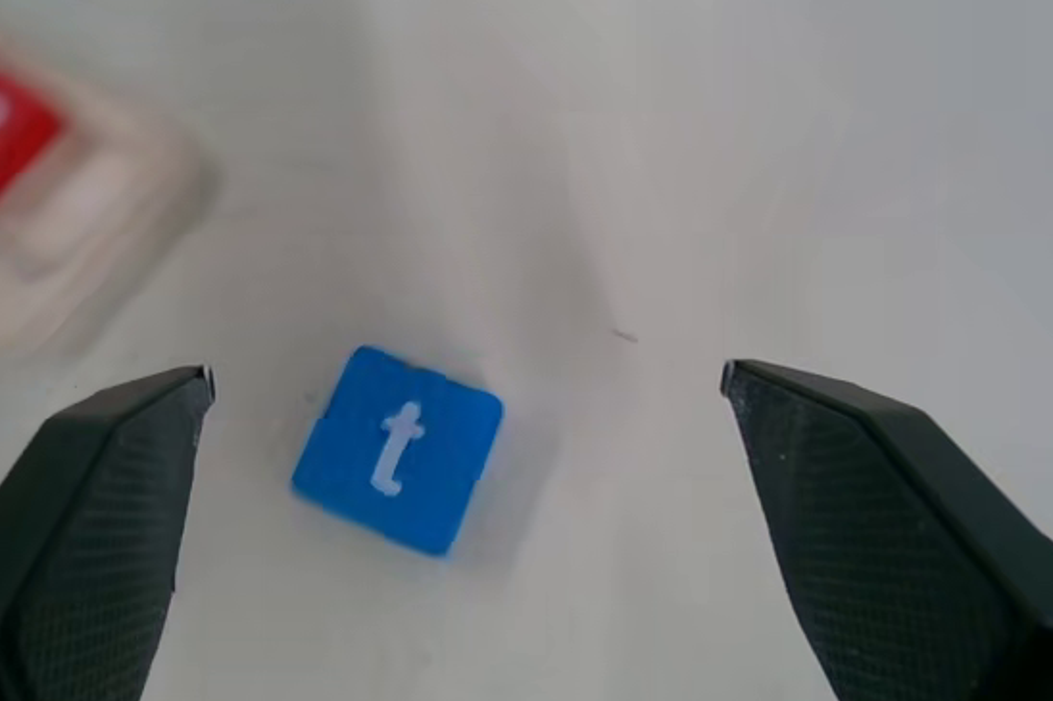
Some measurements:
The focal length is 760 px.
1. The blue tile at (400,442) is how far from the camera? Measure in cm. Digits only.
14.6
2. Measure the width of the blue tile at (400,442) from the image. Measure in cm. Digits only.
3.3
